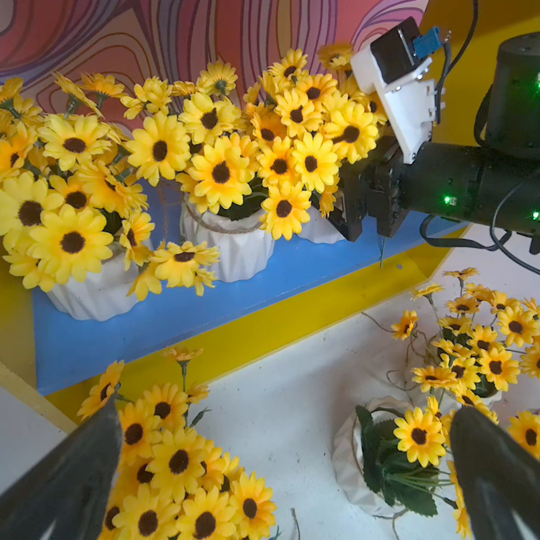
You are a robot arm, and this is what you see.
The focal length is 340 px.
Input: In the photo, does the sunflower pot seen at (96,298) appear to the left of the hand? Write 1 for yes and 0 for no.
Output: 1
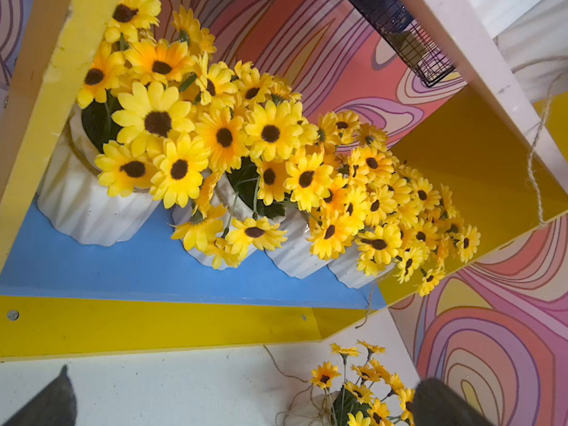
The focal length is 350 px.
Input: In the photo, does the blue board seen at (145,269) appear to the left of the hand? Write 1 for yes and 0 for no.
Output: 1
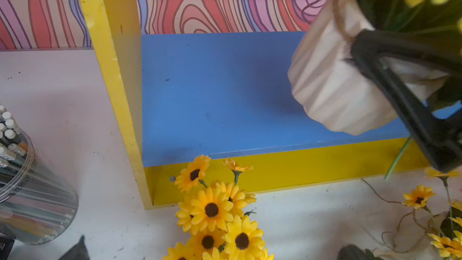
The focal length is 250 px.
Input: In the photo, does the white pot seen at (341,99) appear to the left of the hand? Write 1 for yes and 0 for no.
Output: 0
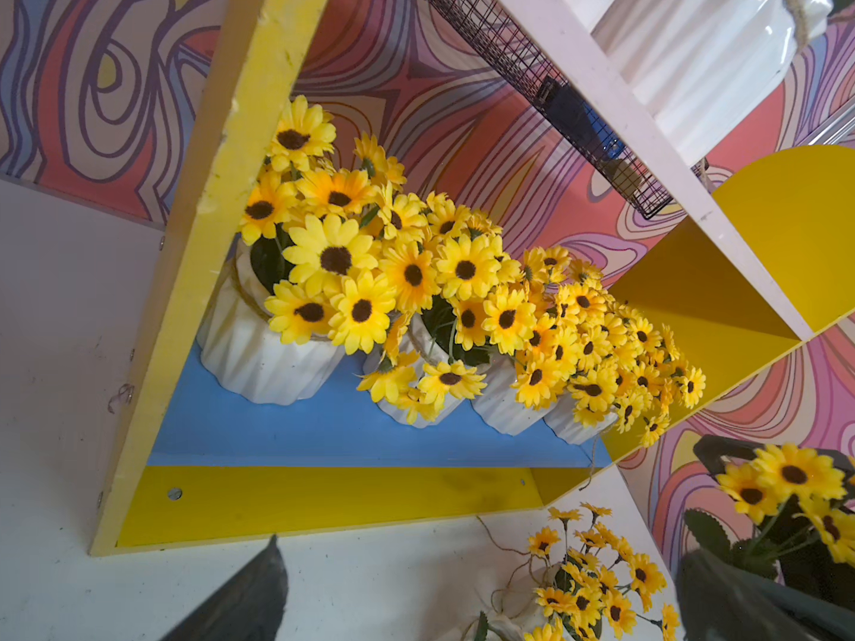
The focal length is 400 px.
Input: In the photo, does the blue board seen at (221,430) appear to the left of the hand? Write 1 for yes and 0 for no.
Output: 1
